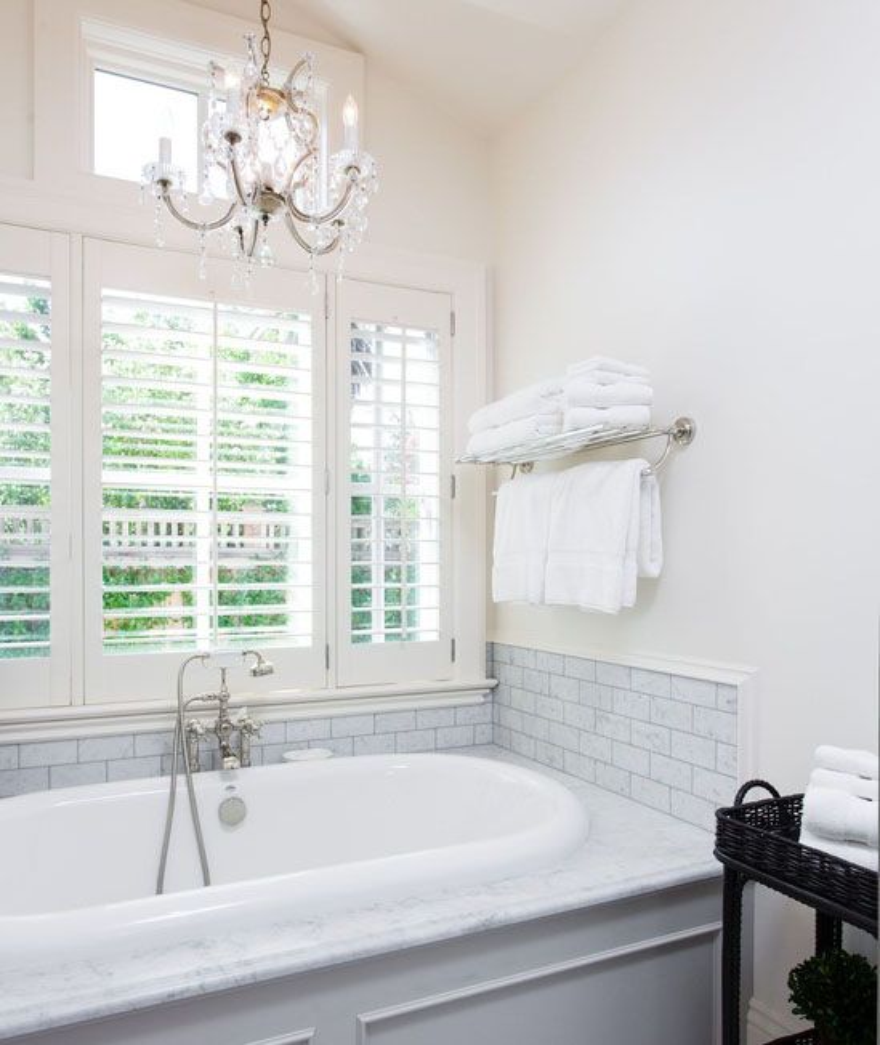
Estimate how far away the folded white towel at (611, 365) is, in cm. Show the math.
Edges: (565, 369), (648, 372)
Real size ≈ 22.0 cm
Apparent size = √((648 - 565)² + (372 - 369)²) = 83 px
Focal length ≈ 800 px
Distance = focal length · real size / apparent size = 800 · 22.0 / 83 = 212.0 cm
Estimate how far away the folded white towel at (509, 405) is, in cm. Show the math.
Edges: (469, 419), (561, 394)
Real size ≈ 28.0 cm
Apparent size = √((561 - 469)² + (419 - 394)²) = 95 px
Distance = focal length · real size / apparent size = 800 · 28.0 / 95 = 235.8 cm
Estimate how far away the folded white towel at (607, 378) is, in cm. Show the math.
Edges: (573, 375), (644, 383)
Real size ≈ 19.0 cm
Apparent size = √((644 - 573)² + (383 - 375)²) = 71 px
Distance = focal length · real size / apparent size = 800 · 19.0 / 71 = 214.1 cm
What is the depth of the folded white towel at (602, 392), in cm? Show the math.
Edges: (563, 394), (652, 394)
Real size ≈ 23.5 cm
Apparent size = 652 - 563 = 89 px
Distance = focal length · real size / apparent size = 800 · 23.5 / 89 = 211.2 cm
